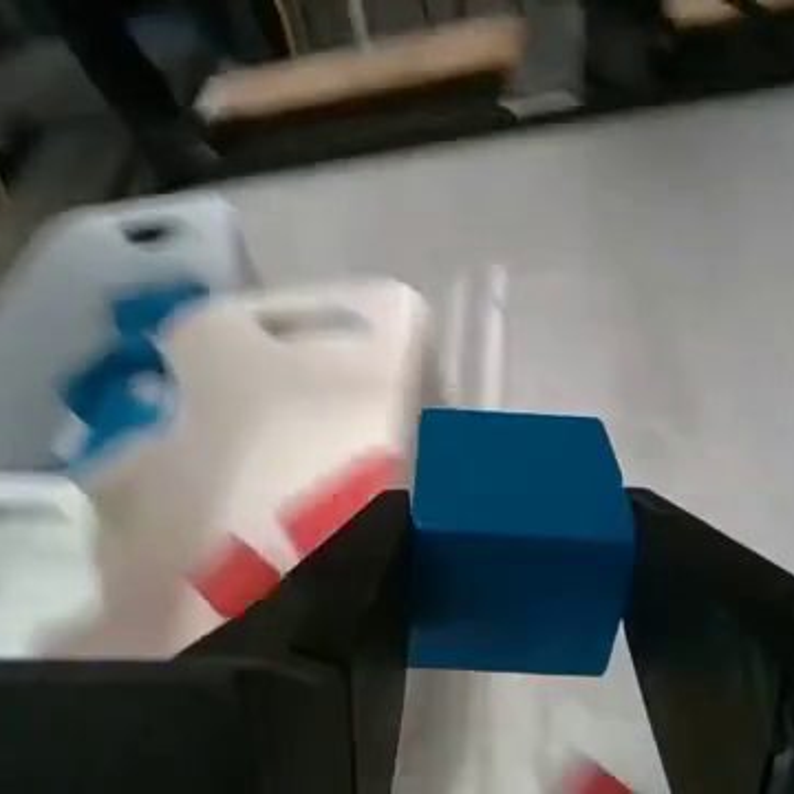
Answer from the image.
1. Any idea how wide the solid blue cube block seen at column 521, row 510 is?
2.8 centimetres.
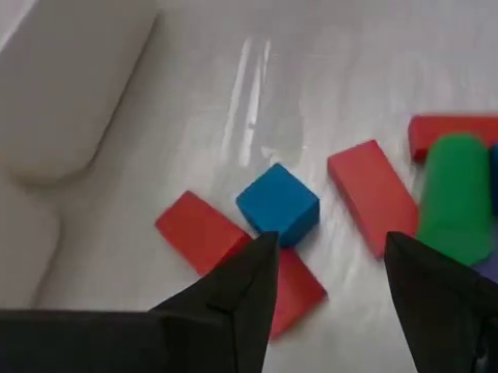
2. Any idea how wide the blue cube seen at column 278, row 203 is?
3.7 centimetres.
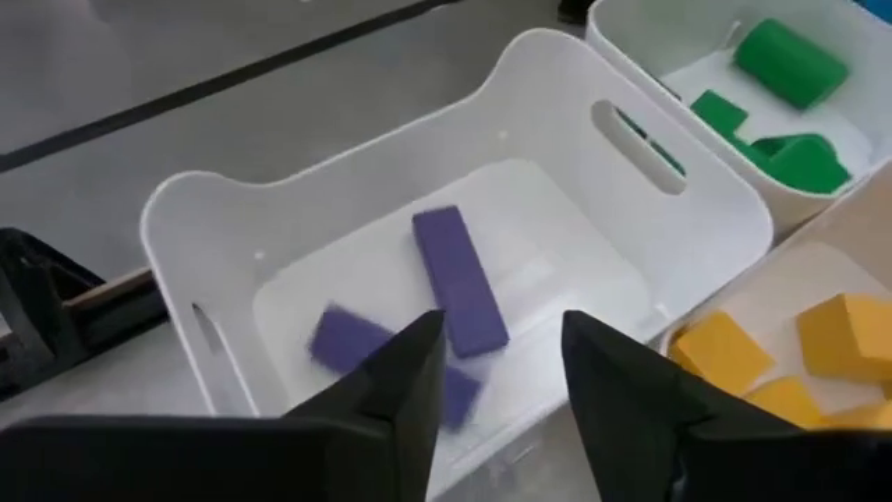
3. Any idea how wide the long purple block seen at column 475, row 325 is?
2.6 centimetres.
